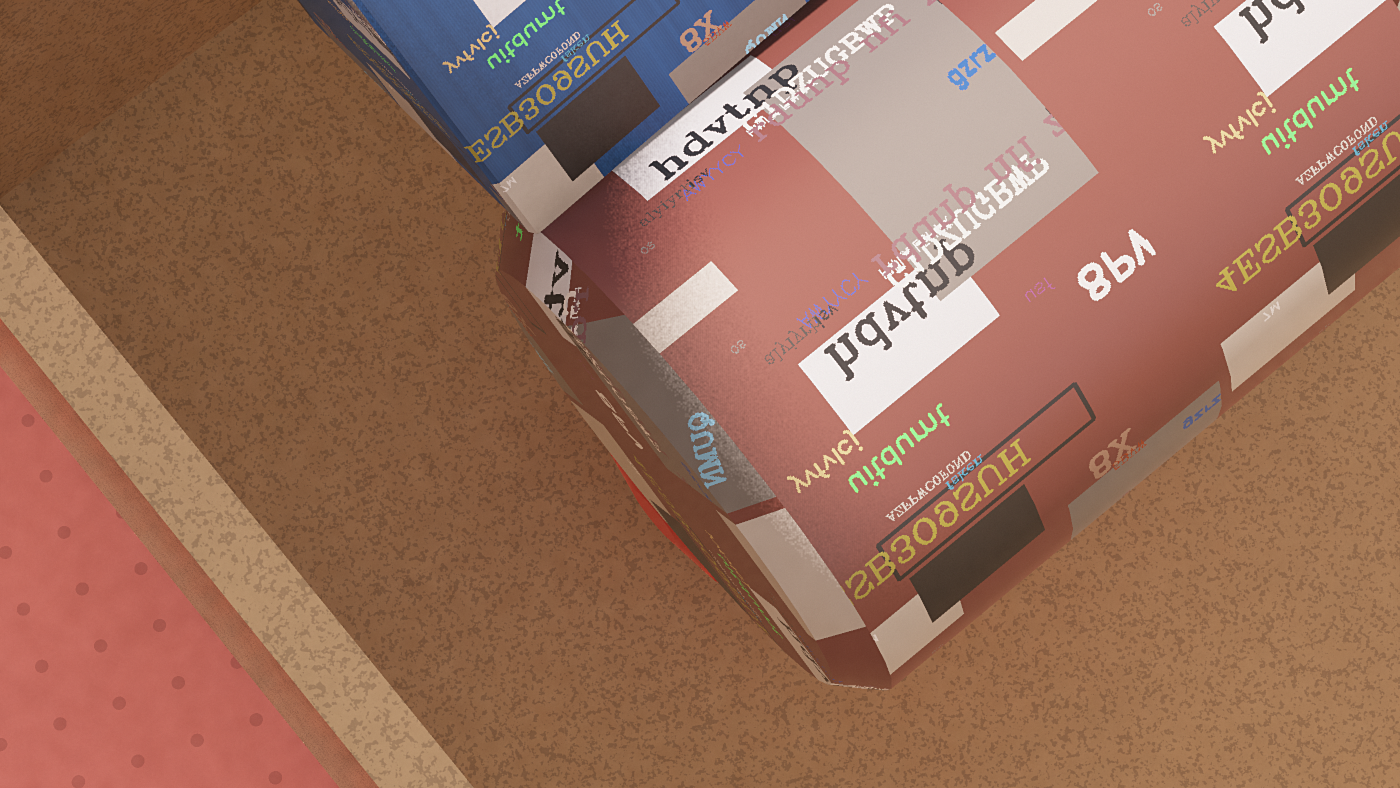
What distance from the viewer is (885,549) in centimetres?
51.7

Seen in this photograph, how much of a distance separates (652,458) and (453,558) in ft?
0.45

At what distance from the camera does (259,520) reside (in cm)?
67.5

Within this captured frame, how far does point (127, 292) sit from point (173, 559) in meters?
0.11

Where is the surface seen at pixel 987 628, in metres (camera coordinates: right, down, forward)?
(0.051, 0.041, 0.670)

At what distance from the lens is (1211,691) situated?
0.67 metres

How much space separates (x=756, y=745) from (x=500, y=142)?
180 mm

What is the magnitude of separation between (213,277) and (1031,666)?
0.535 feet

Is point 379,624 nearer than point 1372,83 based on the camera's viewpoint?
No

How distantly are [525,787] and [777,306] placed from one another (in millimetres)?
177

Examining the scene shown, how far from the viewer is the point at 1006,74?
0.52 meters

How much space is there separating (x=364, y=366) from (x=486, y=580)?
45mm

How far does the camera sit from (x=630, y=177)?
1.728 feet

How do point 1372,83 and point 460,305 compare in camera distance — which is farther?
point 460,305

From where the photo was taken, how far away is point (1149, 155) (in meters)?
0.52

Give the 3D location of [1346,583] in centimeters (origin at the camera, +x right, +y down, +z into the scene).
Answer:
(11.5, 3.4, 67.2)

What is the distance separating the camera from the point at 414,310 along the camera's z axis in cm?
68.4

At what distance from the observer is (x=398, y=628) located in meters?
0.67

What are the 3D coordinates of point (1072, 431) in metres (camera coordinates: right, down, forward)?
(0.052, 0.005, 0.524)

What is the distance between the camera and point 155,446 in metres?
0.51

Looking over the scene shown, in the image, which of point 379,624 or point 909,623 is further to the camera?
point 379,624
